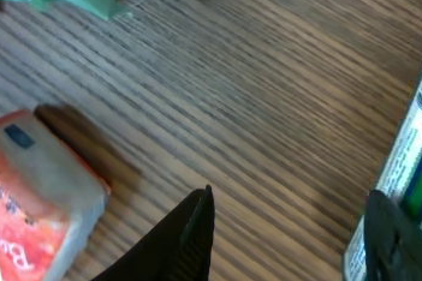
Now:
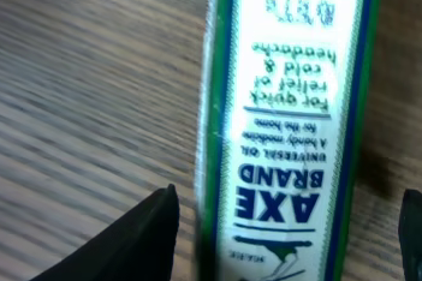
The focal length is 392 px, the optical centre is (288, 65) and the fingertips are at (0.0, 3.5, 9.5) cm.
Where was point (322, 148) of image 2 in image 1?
out of view
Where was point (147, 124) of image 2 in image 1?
[324, 154]
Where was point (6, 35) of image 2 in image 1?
[213, 55]
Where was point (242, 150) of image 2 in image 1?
out of view
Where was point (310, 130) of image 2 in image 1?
out of view
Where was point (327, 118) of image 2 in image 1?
out of view
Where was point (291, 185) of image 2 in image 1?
out of view
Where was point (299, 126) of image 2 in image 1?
out of view
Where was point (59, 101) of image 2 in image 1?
[248, 117]
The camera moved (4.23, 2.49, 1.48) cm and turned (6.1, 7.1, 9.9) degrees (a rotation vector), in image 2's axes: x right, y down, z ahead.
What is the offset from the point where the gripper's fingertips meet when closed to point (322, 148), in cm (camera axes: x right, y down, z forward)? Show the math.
Same point in image 1: out of view, so can't triangulate
Estimated depth ≈ 7.7 cm
Right of the camera = (x - centre x) · depth / focal length = (322 - 288) · 7.7 / 392 = 0.7 cm
Down from the camera = (y - centre y) · depth / focal length = (148 - 65) · 7.7 / 392 = 1.6 cm
Offset = (right, down, depth) - fingertips = (0.7, 1.6, 7.7) - (0.0, 3.5, 9.5) = (0.7, -1.9, -1.8) cm
If I closed now, would that point be between the fingertips? no
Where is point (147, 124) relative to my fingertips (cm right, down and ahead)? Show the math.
Same point in image 1: (324, 154)
Lens distortion: small
Corrected for the turn = (324, 154) rotated by (-6.1, -7.1, -9.9) degrees = (295, 195)
Parallax in x = 295 - 147 = 148 px
Pixels from centre = 295 - 288 = 7 px
Depth = (focal length · move right - pixels from centre · move ahead) / parallax = (392 · 4.23 - 7 · 1.48) / 148 = (1658.16 - 10.36) / 148 = 1647.8 / 148 = 11.1 cm
Right of the camera = (x - centre x) · depth / focal length = (147 - 288) · 11.1 / 392 = -4.0 cm
Down from the camera = (y - centre y) · depth / focal length = (124 - 65) · 11.1 / 392 = 1.7 cm
Offset = (right, down, depth) - fingertips = (-4.0, 1.7, 11.1) - (0.0, 3.5, 9.5) = (-4.0, -1.8, 1.6) cm
If I closed now, would that point be between the fingertips? no
